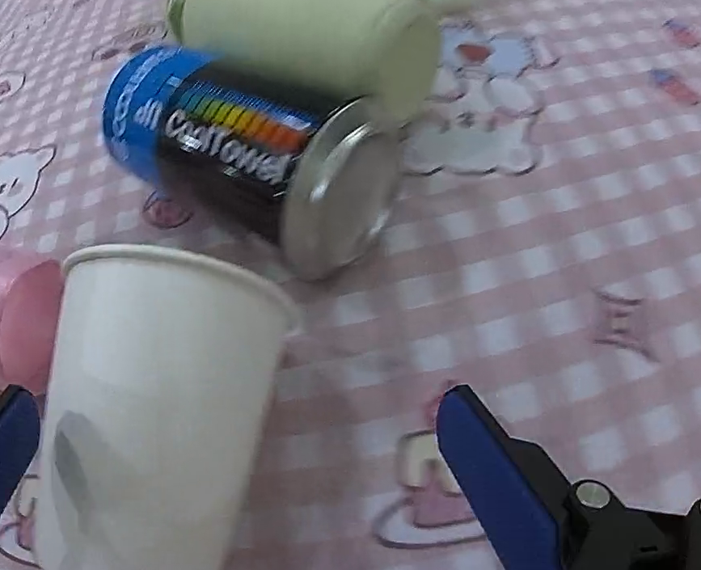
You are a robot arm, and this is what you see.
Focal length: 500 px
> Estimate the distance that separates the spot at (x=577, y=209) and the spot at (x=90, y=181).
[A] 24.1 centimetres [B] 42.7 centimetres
A
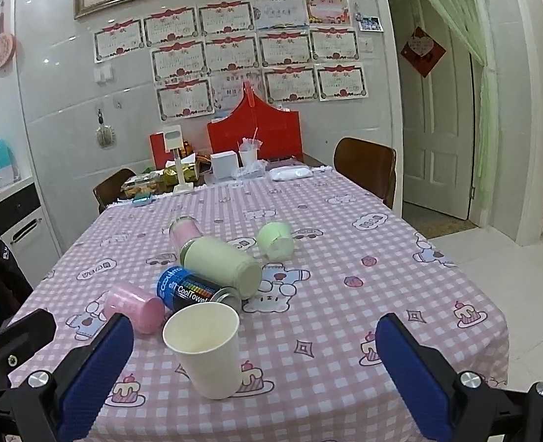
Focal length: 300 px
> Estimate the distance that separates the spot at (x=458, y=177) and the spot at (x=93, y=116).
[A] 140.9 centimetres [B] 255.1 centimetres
B
